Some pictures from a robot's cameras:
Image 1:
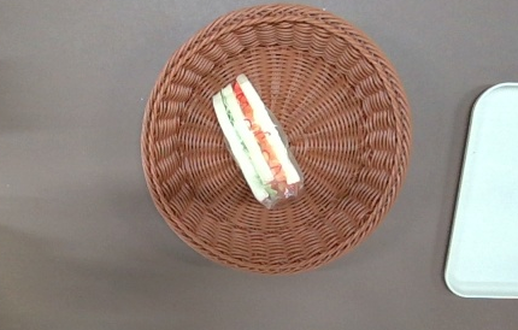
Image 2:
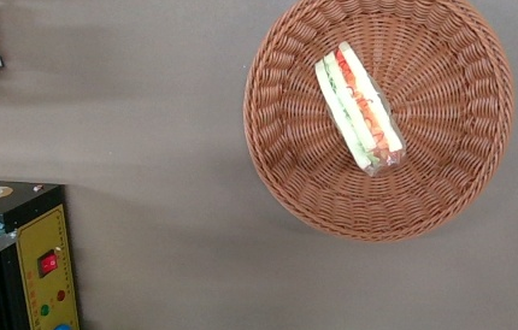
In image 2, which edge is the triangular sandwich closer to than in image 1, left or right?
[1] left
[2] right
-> 2
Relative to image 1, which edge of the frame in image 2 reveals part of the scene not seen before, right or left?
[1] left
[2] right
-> 1
